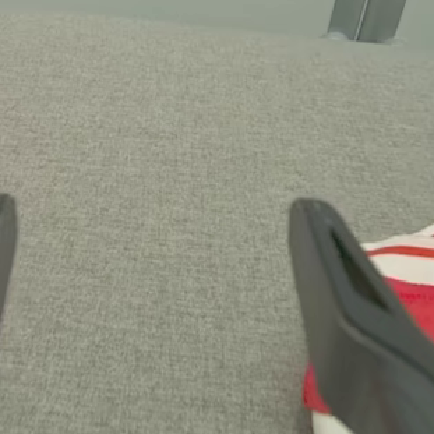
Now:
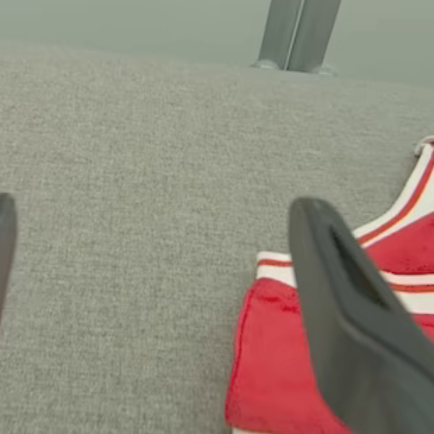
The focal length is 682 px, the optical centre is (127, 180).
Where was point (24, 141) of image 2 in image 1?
[107, 115]
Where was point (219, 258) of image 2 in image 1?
hidden
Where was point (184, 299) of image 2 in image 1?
[285, 280]
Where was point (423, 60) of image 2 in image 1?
out of view
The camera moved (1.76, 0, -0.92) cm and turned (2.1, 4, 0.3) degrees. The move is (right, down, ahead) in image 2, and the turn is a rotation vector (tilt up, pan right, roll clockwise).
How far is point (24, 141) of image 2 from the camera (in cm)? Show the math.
Match in image 1: (107, 115)
Lens distortion: small
With the camera's turn undone = (107, 115) rotated by (-2.1, -4, -0.3) degrees = (59, 140)
Parallax in x = 59 - 24 = 35 px
Pixels from centre = 59 - 127 = -68 px
Depth = (focal length · move right - pixels from centre · move ahead) / parallax = (682 · 1.76 - (-68) · (-0.92)) / 35 = (1200.32 - 62.56) / 35 = 1137.76 / 35 = 32.5 cm
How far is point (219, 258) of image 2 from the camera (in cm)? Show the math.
Match in image 1: hidden, so can't triangulate
Depth by eye ≈ 26.7 cm
